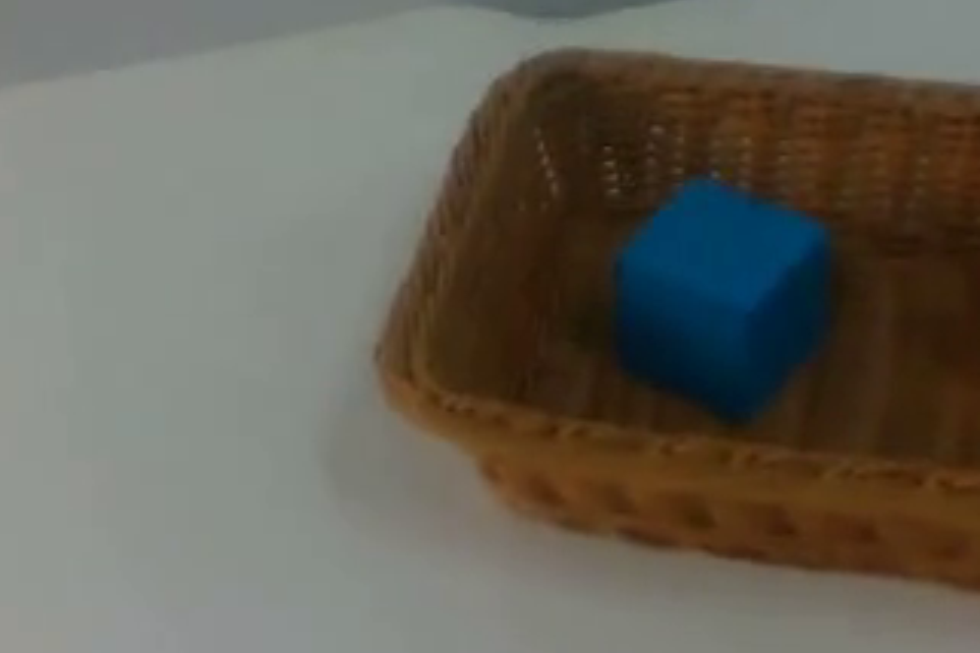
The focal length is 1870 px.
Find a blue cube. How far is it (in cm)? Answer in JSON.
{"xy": [728, 273], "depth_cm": 57.3}
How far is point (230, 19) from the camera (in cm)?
77.8
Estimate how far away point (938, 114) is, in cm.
63.1
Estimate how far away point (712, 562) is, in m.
0.574
